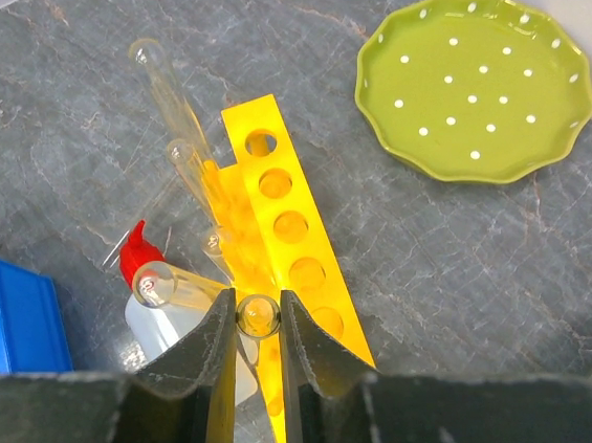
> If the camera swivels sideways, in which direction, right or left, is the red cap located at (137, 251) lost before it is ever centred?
right
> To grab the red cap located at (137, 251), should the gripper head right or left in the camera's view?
left
